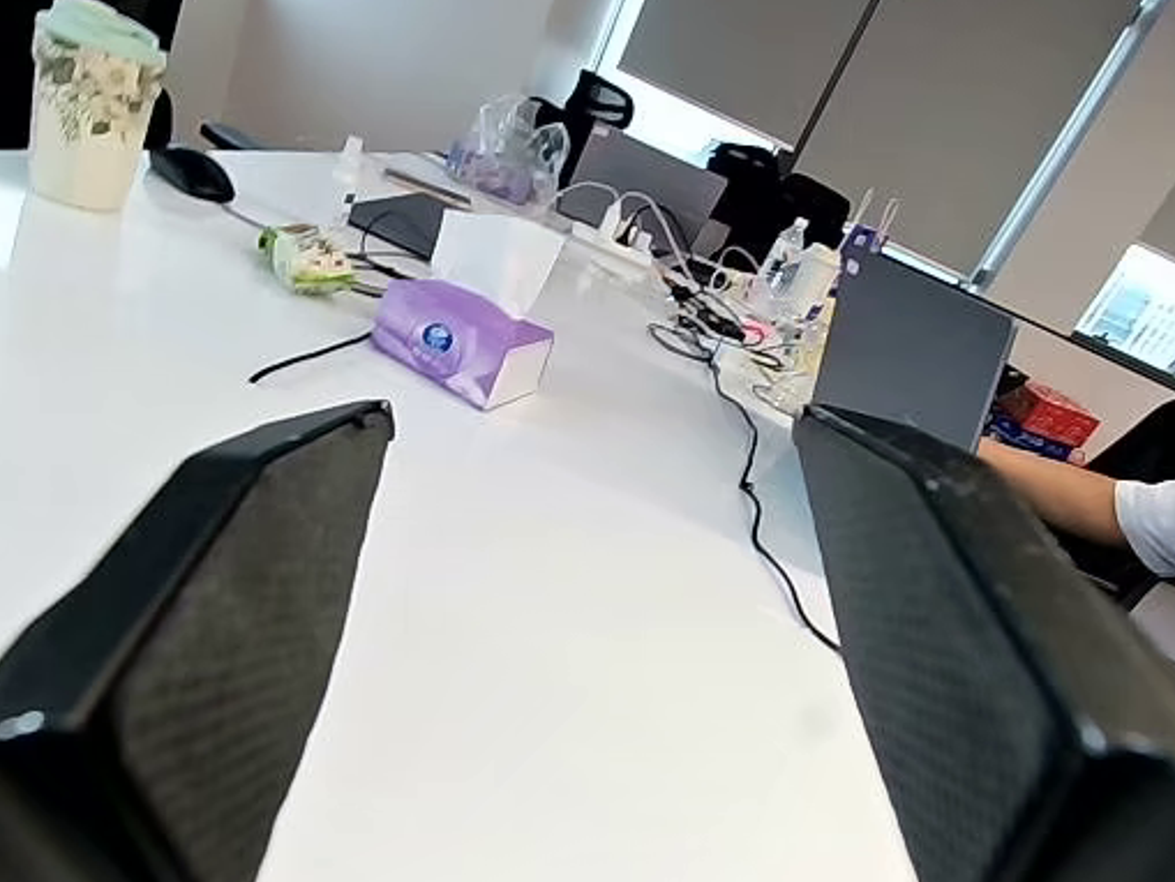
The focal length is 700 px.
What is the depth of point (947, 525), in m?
0.063
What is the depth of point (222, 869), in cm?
6.0
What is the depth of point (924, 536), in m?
0.065
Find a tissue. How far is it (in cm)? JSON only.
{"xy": [499, 255], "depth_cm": 58.5}
